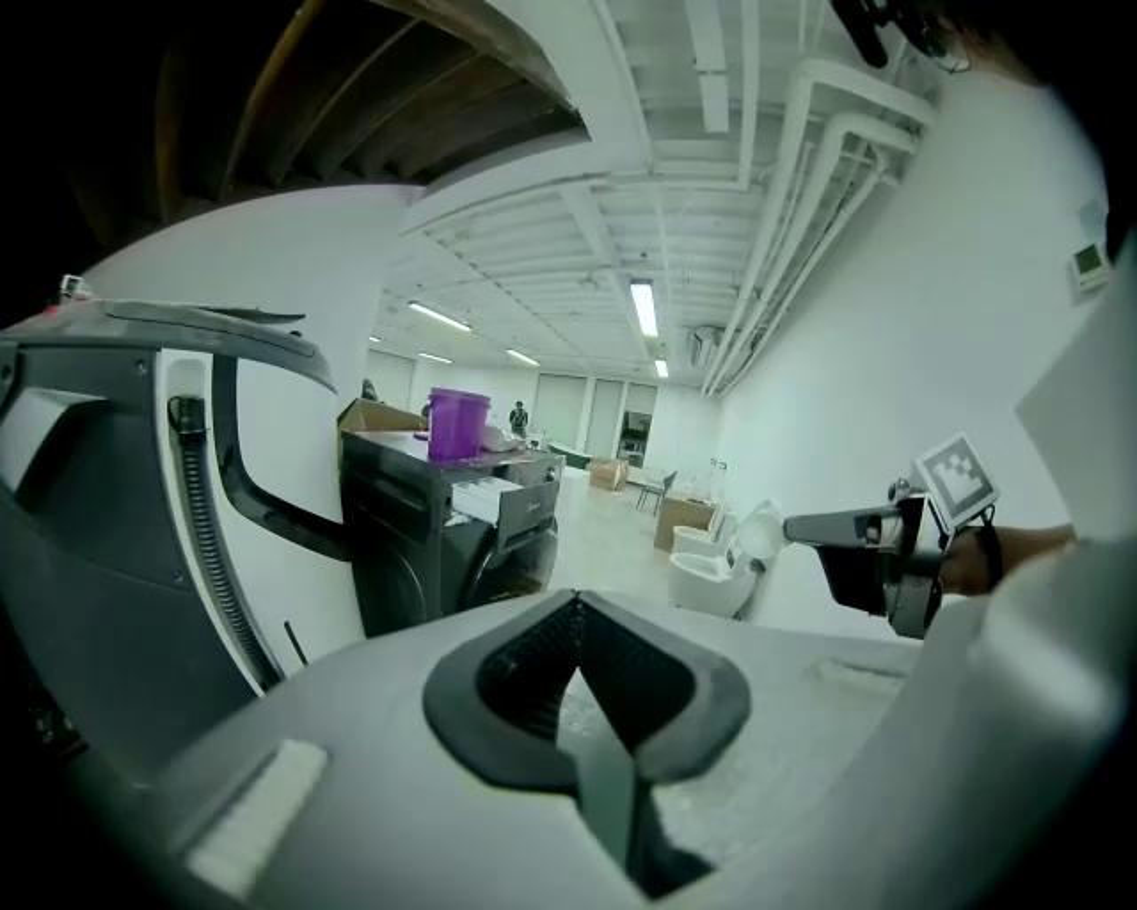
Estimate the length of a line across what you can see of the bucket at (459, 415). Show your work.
True span ≈ 13.3 cm
Edge pixels: (431, 423), (484, 425)
Apparent span = √((484 - 431)² + (425 - 423)²) = 53 px
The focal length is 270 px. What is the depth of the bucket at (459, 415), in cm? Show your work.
Depth = focal length · true span / apparent span = 270 · 13.3 / 53 = 67.8 cm
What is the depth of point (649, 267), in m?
2.055
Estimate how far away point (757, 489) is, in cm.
212.3
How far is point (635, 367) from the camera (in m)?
4.502
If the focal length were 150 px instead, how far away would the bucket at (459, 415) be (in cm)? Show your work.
Depth = focal length · true span / apparent span = 150 · 13.3 / 53 = 37.6 cm
